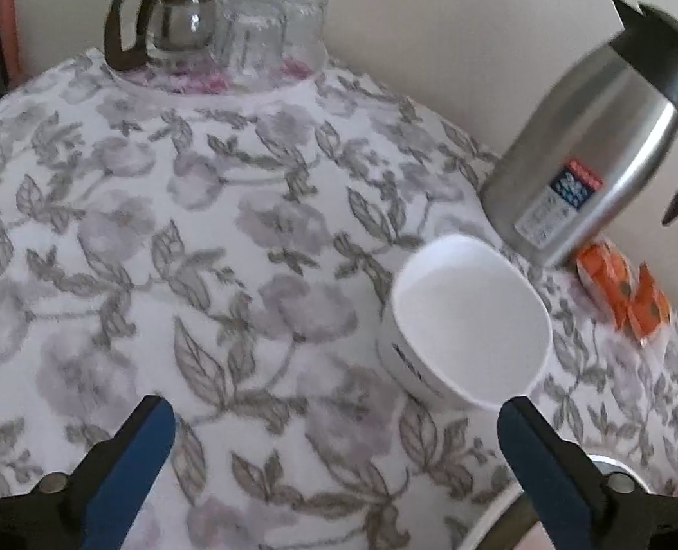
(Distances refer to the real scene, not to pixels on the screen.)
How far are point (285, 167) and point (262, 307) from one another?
0.140 m

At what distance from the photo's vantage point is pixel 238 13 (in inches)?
12.58

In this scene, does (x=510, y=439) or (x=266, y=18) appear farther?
(x=266, y=18)

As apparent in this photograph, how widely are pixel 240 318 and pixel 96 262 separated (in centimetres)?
11.3

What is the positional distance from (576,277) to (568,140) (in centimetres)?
16.3

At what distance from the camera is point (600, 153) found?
26.0cm

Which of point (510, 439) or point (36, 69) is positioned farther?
point (36, 69)

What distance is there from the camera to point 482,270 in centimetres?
26.5

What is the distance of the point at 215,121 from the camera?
13.75 inches

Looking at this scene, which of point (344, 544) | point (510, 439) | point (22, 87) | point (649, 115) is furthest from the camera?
point (22, 87)

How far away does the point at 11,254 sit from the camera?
22.2cm

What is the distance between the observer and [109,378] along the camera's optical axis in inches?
8.08

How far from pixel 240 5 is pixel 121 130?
0.173 m

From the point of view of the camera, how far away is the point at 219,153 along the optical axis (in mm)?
327

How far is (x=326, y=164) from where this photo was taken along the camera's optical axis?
0.353m

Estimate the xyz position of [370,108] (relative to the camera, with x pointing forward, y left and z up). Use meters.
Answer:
(0.428, -0.037, 0.193)

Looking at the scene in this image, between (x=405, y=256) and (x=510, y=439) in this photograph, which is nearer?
(x=510, y=439)

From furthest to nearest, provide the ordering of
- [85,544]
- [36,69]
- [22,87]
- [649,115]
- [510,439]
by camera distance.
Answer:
[36,69] → [22,87] → [649,115] → [510,439] → [85,544]

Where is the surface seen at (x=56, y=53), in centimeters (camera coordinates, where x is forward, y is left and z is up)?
(76.0, 78.3, 62.9)

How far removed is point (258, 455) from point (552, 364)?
24.9 centimetres

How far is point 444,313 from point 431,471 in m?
0.119

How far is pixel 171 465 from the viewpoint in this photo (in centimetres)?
19.0

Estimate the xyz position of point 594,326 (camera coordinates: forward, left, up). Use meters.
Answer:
(0.340, -0.260, -0.050)
